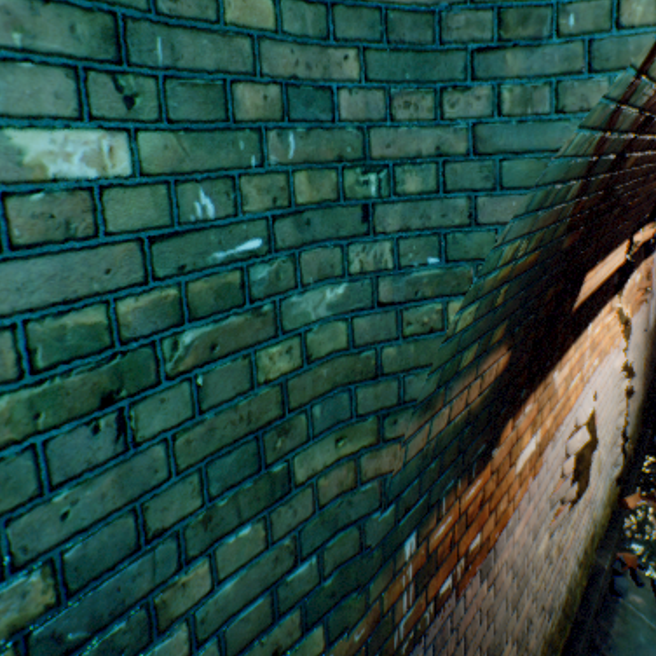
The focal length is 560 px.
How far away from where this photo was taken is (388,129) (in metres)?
1.31

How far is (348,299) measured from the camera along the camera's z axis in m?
1.39

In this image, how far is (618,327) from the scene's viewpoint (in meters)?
4.44

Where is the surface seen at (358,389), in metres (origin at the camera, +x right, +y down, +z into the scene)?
(0.09, 0.15, 1.47)

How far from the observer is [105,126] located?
0.92 m

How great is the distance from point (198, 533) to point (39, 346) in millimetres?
513

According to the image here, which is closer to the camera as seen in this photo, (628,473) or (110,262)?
(110,262)

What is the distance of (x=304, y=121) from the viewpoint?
1.22 meters

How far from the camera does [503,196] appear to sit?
1.38 metres

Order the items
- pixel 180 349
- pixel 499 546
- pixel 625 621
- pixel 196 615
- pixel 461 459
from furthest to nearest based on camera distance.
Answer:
pixel 625 621, pixel 499 546, pixel 461 459, pixel 196 615, pixel 180 349

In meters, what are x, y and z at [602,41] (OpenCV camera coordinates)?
(0.66, -0.69, 1.19)

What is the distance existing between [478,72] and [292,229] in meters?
0.62

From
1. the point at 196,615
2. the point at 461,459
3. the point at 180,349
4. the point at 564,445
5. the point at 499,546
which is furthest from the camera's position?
the point at 564,445

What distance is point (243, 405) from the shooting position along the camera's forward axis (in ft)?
4.07

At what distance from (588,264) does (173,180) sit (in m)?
2.70

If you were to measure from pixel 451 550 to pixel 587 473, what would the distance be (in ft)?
7.19

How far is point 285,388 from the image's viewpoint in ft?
4.32

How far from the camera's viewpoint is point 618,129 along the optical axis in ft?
5.52

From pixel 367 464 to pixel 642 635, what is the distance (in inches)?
160

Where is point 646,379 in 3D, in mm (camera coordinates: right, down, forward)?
(3879, 613, 6509)

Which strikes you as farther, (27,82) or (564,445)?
(564,445)

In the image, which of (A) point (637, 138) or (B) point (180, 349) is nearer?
(B) point (180, 349)

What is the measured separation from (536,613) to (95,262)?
3.27m
